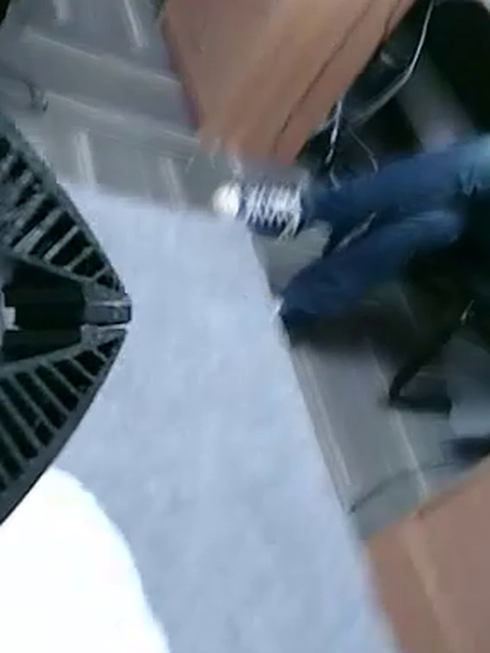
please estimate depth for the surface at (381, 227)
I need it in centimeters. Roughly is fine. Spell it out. one hundred seventy-one centimetres
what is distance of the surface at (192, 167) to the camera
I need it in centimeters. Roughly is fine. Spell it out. two hundred thirteen centimetres
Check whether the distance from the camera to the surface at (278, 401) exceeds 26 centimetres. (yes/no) yes
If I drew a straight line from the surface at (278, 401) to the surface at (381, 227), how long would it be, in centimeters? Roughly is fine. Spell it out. one hundred fourteen centimetres
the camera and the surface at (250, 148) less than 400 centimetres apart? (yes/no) yes
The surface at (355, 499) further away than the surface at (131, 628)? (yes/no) yes
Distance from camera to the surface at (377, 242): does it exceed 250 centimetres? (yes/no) no
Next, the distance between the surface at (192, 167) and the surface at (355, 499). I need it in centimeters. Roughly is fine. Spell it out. one hundred one centimetres
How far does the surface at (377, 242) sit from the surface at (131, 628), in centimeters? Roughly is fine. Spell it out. one hundred thirty-eight centimetres
